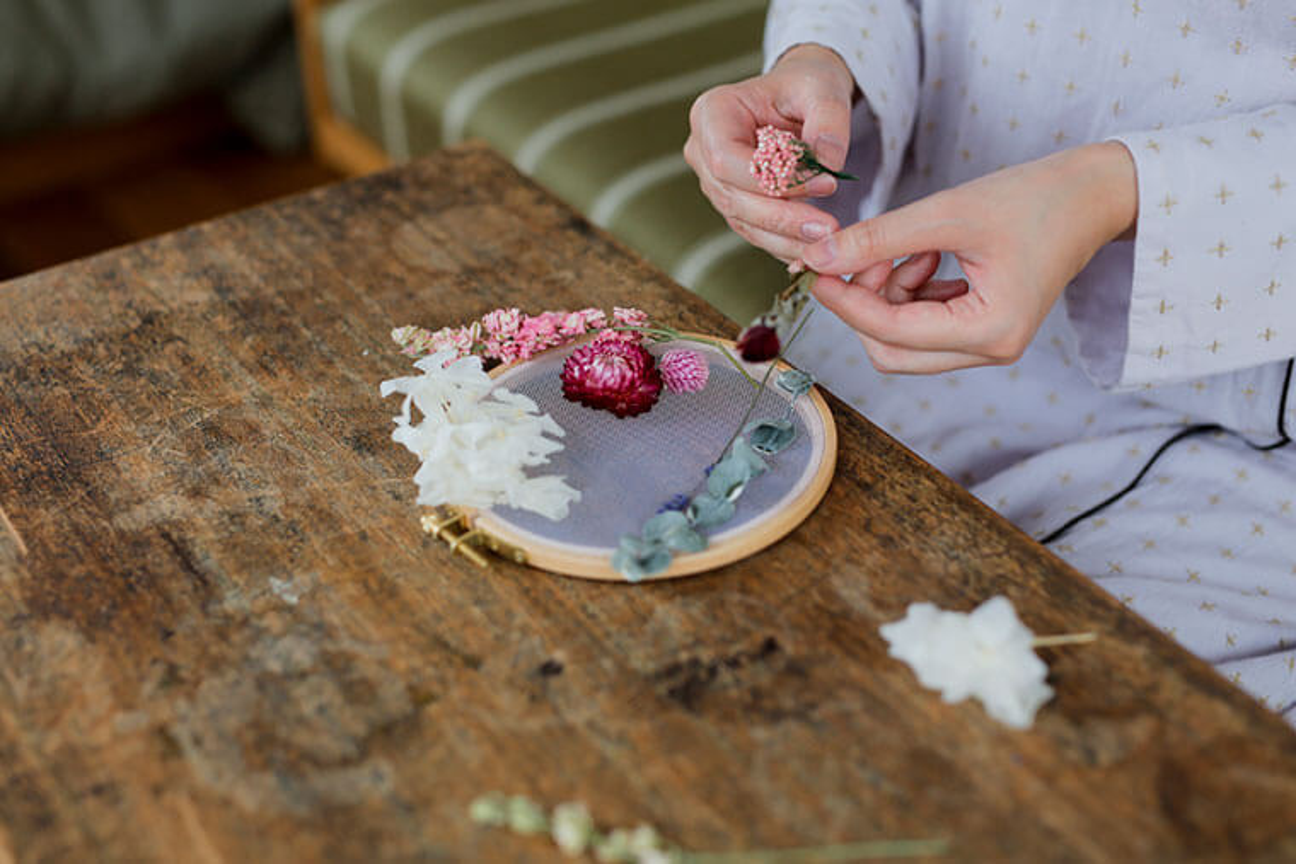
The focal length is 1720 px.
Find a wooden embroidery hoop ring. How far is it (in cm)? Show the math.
Location: (722, 539)
Edges: (473, 529), (834, 460)
Size in pixels = sqrt((834 - 473)^2 + (529 - 460)^2) = 368 px
Real size ≈ 15.3 cm
Depth = focal length * real size / size in pixels = 1720 * 15.3 / 368 = 71.5 cm
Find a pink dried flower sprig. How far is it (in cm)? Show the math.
Location: (512, 333)
Edges: (396, 343), (645, 319)
Size in pixels = sqrt((645 - 396)^2 + (343 - 319)^2) = 250 px
Real size ≈ 11.8 cm
Depth = focal length * real size / size in pixels = 1720 * 11.8 / 250 = 81.2 cm
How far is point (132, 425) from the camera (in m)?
0.793
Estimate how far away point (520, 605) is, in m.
0.700
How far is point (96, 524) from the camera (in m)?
0.739
